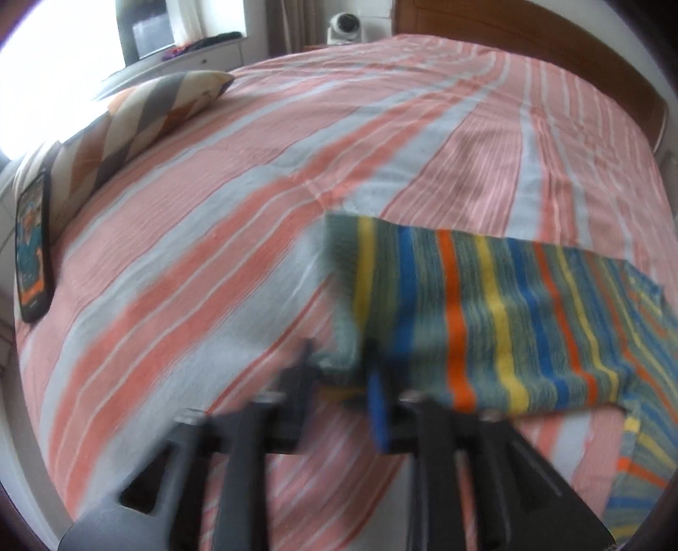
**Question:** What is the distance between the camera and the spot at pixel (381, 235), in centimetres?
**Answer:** 15.1cm

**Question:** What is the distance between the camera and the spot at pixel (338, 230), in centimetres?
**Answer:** 15.1cm

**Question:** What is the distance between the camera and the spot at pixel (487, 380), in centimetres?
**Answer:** 10.7cm

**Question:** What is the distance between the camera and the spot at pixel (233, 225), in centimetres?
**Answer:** 16.3cm

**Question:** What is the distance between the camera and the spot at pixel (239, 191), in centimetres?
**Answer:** 18.2cm

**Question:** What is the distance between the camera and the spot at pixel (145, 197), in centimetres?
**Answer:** 19.0cm

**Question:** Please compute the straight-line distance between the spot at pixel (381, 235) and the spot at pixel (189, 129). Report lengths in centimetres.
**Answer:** 31.0cm

